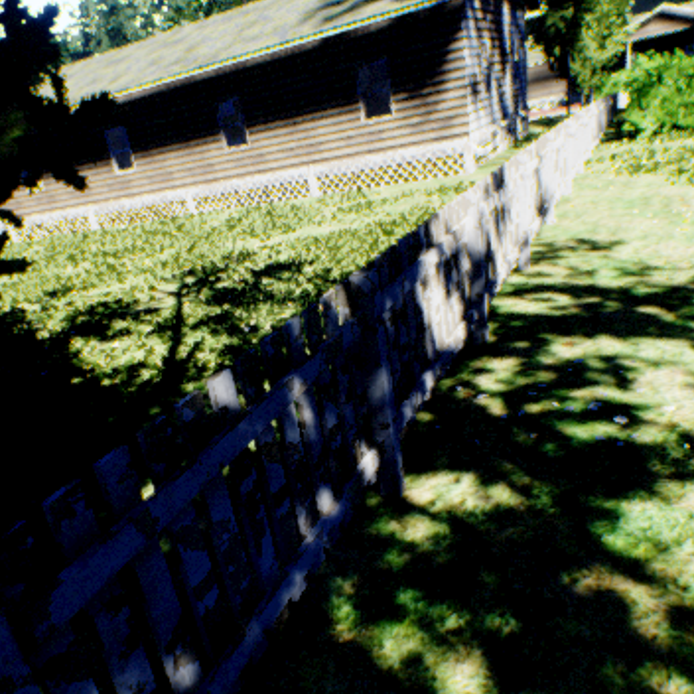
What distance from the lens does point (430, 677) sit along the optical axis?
2.63 m

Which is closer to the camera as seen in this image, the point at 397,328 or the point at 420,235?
the point at 397,328

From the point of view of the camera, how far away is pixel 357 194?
19733 mm

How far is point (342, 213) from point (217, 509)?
14.7m

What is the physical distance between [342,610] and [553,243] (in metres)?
7.68

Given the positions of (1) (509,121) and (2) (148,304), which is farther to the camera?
(1) (509,121)

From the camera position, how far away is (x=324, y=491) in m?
3.17

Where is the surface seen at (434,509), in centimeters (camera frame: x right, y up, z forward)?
(51, -99, 380)

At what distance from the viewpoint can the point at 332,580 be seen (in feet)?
10.8

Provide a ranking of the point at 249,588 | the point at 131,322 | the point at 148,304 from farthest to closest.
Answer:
the point at 148,304 → the point at 131,322 → the point at 249,588

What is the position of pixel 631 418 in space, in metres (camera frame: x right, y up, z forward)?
(1.91, -0.51, 4.50)

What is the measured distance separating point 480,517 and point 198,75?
21.0 m

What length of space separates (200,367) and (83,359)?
2179 millimetres

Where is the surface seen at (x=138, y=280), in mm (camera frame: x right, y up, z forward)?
(-4435, 1373, 13129)

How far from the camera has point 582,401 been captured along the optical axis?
4.85 meters

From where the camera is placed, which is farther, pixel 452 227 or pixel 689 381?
pixel 452 227

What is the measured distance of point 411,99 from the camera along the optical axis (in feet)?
62.9

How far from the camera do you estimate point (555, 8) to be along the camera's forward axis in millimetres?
28357

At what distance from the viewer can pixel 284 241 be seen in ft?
46.6

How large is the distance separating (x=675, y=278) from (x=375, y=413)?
482cm

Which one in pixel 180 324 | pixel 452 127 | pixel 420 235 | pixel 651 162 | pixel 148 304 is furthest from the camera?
pixel 452 127

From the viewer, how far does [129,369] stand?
23.7 ft

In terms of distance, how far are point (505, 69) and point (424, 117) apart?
6.05m
